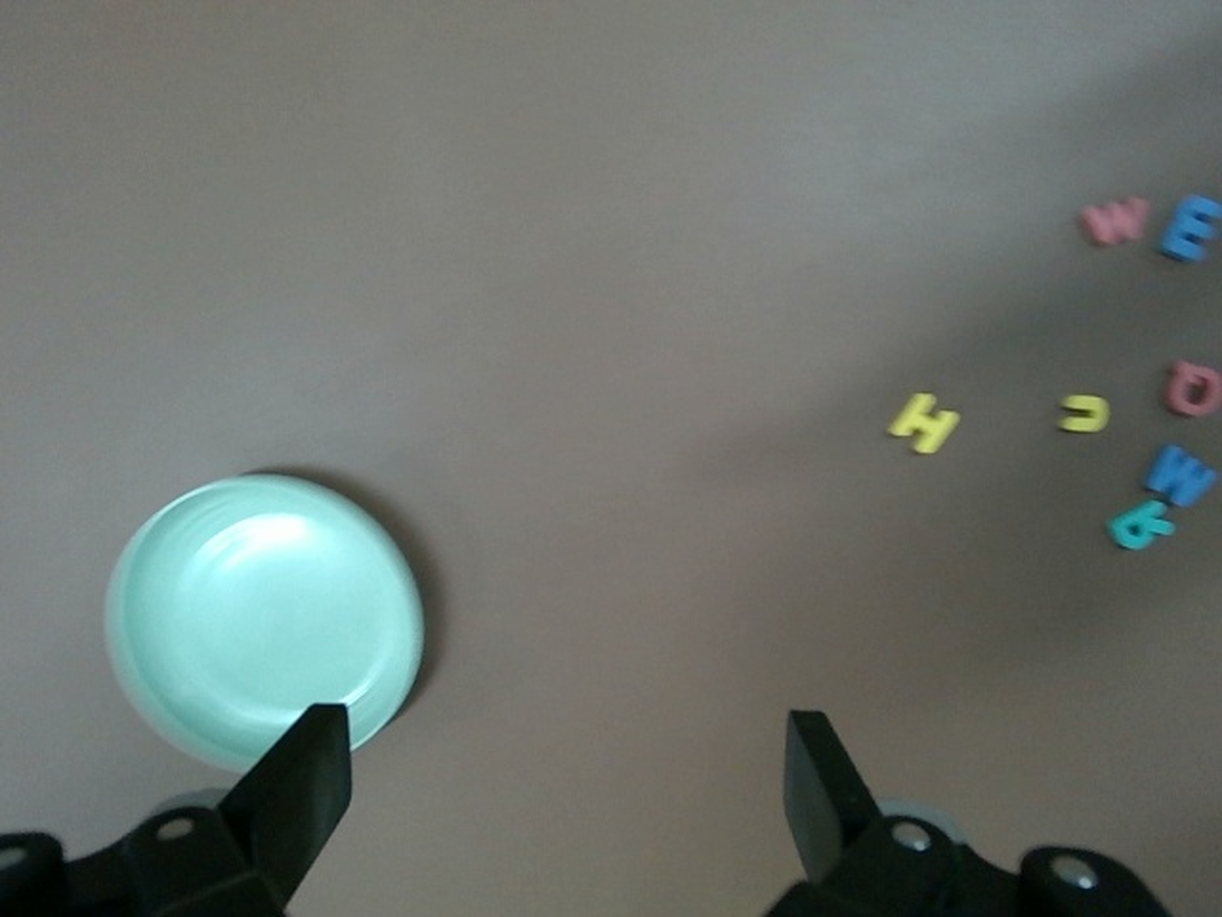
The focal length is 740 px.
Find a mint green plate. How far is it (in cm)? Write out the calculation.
Position in the image: (260, 600)
Edge pixels: (109, 649), (414, 589)
Size in pixels = √((414 - 109)² + (649 - 589)²) = 311 px
Real size ≈ 20.6 cm
Distance = focal length × real size / size in pixels = 740 × 20.6 / 311 = 49.0 cm
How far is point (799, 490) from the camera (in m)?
0.495
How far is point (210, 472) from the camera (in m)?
0.489
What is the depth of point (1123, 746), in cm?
52.6
